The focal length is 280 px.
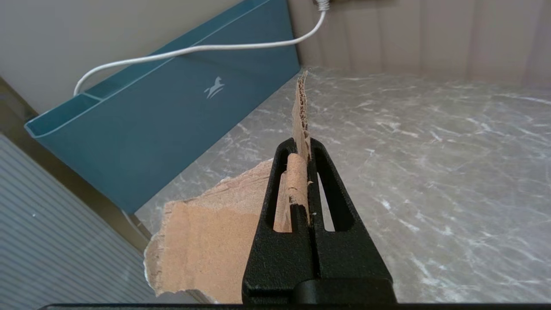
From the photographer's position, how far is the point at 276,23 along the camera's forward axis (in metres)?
0.595

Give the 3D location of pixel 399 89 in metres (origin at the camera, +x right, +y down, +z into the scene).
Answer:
(0.224, -0.123, 0.508)

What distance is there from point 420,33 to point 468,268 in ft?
1.259

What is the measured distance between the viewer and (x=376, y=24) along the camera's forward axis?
51.0 cm

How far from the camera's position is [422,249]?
287 mm

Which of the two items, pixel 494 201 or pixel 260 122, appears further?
pixel 260 122

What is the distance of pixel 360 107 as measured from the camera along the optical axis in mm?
503

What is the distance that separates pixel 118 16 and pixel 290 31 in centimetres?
34.5

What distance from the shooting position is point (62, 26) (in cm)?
45.4

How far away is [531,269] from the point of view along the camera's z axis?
0.807 feet

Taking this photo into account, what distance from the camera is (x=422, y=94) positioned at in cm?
47.7

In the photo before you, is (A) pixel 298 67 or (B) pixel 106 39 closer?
(B) pixel 106 39

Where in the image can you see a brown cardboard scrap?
(202, 246)

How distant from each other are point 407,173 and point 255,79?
36.5cm

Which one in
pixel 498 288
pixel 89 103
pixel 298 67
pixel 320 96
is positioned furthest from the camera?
pixel 298 67

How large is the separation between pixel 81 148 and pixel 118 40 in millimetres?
243

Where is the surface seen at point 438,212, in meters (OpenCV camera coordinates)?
(0.181, 0.062, 0.311)

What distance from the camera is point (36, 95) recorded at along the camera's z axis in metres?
0.456
